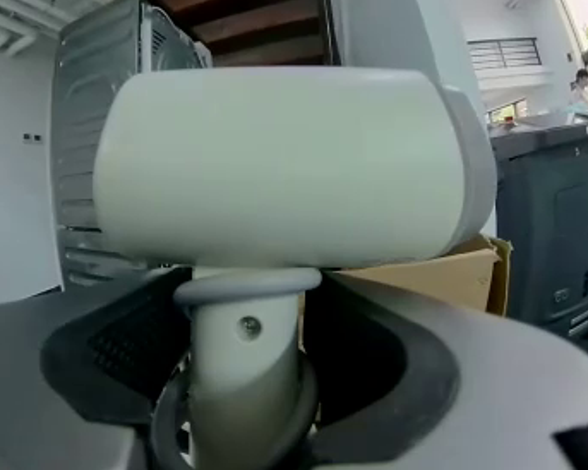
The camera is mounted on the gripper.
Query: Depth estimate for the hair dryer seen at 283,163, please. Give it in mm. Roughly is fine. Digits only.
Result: 60
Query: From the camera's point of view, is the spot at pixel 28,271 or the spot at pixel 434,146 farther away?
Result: spot at pixel 28,271
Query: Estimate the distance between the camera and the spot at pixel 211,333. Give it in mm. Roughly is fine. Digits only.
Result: 79
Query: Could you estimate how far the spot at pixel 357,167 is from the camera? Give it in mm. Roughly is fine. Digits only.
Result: 62
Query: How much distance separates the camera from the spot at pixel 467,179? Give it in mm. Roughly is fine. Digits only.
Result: 66
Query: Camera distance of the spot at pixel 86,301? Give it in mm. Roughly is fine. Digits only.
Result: 55
